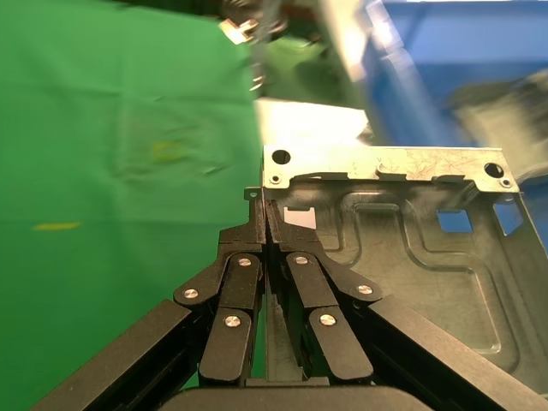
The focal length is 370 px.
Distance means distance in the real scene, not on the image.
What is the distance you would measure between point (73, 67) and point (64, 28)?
0.363 ft

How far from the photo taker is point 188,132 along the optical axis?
2.076 ft

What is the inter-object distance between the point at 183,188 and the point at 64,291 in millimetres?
220

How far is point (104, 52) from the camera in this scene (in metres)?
0.679

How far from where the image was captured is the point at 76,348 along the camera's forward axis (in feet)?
1.338

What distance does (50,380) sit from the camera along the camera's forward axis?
0.383 m

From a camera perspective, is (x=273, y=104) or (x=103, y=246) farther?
(x=273, y=104)

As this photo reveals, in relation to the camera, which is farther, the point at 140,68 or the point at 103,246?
the point at 140,68

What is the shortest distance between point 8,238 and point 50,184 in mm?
95

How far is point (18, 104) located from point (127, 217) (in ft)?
0.886

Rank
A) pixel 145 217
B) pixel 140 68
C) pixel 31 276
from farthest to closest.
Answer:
pixel 140 68 → pixel 145 217 → pixel 31 276

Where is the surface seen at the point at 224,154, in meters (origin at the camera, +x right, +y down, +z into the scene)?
(-0.084, -0.086, 0.629)

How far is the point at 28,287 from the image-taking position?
0.426m

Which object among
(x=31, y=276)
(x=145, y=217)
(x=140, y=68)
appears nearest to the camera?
(x=31, y=276)

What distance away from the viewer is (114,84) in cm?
64.3

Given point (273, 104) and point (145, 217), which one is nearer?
point (145, 217)

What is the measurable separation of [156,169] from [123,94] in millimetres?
171

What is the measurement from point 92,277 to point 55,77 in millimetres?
380

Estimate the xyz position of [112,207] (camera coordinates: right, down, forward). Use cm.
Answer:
(-23.1, 0.3, 51.6)

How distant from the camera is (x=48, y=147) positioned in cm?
53.7

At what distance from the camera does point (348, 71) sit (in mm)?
399

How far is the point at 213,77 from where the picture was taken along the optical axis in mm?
725

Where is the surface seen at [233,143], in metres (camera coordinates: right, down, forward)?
(-0.072, -0.108, 0.650)
